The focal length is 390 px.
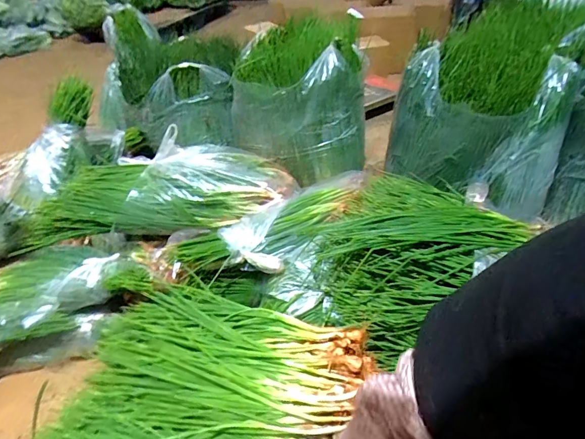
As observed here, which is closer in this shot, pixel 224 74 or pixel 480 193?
pixel 480 193

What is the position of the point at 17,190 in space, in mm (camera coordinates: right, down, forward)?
(-853, -88, 1204)

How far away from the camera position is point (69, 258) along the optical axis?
0.940m

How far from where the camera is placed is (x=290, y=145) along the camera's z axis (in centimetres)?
116.7

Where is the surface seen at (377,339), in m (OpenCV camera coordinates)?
(0.181, 0.254, 0.814)

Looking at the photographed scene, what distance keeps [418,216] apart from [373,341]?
0.283 metres

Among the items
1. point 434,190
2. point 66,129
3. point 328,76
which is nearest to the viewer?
point 434,190

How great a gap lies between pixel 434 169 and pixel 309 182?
0.400 metres

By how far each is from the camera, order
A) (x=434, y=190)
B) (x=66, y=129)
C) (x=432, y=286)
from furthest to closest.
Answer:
(x=66, y=129)
(x=434, y=190)
(x=432, y=286)

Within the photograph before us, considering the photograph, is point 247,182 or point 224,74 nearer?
point 247,182

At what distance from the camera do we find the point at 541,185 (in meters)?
0.963

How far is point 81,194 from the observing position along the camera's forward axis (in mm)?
958

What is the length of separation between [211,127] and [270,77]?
1.202ft

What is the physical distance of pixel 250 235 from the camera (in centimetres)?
90.5

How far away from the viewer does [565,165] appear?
36.85 inches

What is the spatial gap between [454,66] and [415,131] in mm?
189

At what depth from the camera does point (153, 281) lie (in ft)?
2.800

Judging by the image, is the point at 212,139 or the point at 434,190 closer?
the point at 434,190

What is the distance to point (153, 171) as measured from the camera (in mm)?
1016

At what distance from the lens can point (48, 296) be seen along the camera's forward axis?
0.866m

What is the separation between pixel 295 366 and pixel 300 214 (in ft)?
1.307

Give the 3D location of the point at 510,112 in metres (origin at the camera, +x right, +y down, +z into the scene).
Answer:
(0.490, -0.240, 0.866)

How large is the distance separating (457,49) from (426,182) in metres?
0.326
